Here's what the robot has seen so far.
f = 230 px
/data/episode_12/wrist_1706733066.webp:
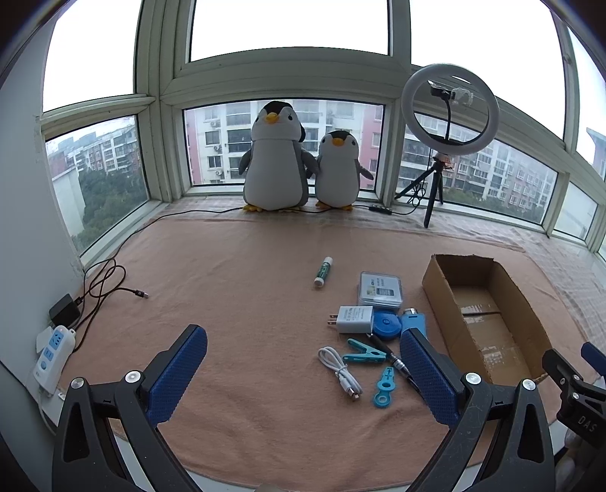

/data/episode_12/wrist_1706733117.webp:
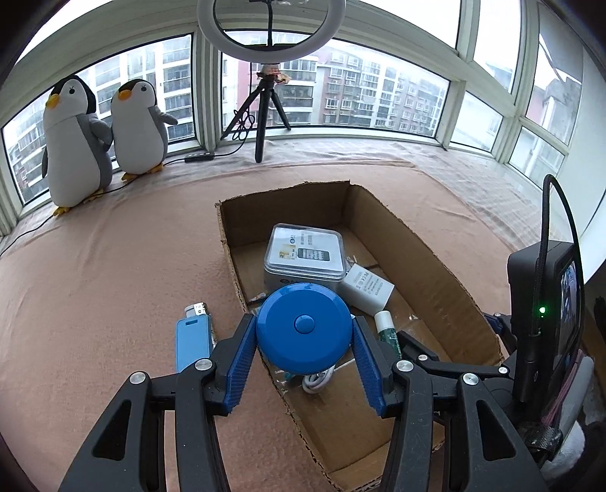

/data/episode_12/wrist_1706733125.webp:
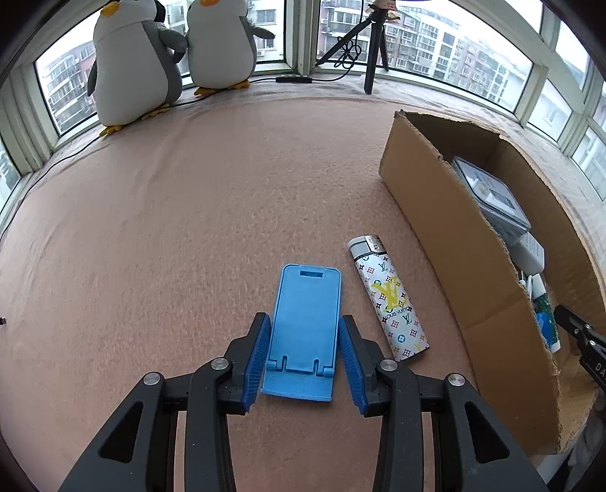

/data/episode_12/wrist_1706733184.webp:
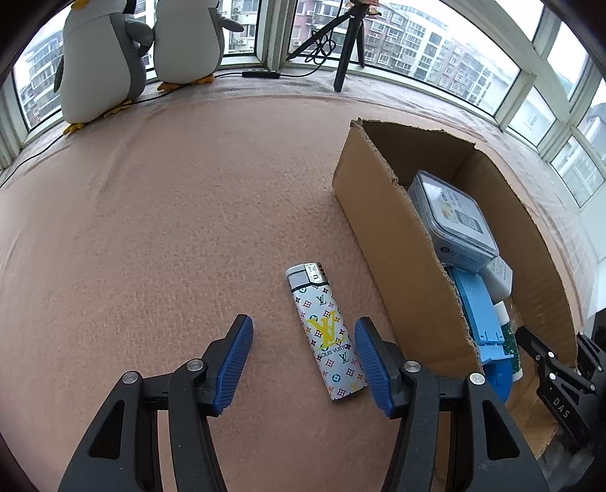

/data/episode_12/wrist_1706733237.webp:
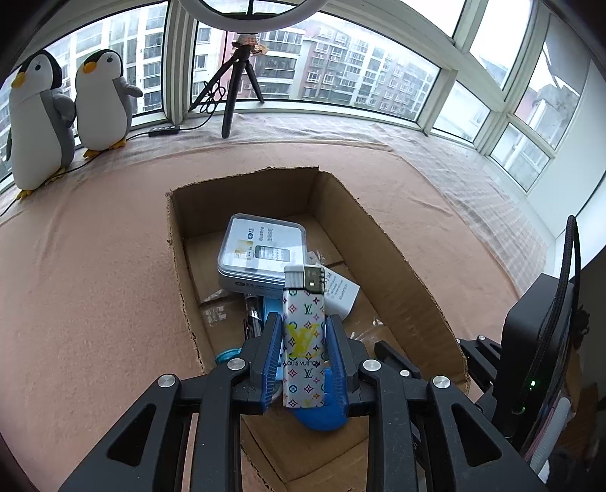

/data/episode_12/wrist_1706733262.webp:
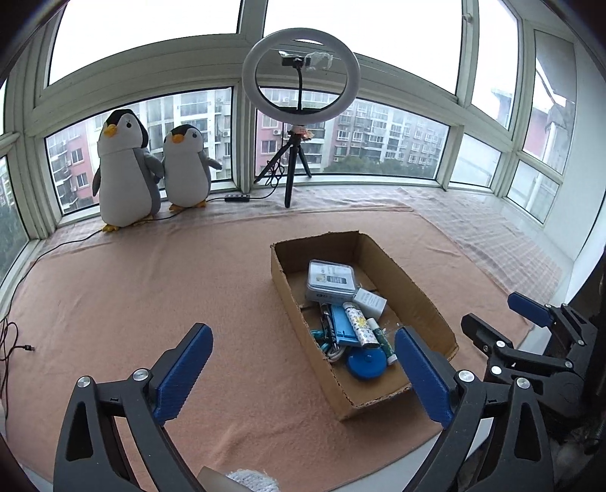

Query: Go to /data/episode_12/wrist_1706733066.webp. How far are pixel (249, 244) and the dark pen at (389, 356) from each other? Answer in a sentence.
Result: The distance is about 355 mm.
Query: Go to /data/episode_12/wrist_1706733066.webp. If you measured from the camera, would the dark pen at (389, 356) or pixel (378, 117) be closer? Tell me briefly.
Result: the dark pen at (389, 356)
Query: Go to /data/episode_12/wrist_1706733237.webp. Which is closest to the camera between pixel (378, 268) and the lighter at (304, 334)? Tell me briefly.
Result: the lighter at (304, 334)
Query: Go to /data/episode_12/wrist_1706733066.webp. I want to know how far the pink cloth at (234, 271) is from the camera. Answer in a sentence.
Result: It's roughly 413 mm from the lens.
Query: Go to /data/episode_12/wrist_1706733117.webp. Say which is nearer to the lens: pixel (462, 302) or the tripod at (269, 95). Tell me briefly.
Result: pixel (462, 302)
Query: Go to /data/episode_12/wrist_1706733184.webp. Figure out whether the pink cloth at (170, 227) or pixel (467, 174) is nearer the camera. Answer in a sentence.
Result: Pretty sure it's the pink cloth at (170, 227).
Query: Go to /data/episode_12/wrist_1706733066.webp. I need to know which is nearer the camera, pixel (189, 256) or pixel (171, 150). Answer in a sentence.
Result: Pixel (189, 256) is closer.
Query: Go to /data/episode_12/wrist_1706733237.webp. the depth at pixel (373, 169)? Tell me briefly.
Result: Looks like 415 mm.
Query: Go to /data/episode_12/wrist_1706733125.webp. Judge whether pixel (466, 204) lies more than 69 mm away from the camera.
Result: Yes
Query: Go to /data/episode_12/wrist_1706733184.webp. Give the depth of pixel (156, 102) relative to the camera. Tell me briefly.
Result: Depth: 248 mm.
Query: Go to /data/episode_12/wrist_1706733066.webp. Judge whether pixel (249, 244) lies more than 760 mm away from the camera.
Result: No
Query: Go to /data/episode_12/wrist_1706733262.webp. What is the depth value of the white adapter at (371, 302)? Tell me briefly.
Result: Depth: 325 mm.
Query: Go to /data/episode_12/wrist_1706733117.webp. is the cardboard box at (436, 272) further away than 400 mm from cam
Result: No
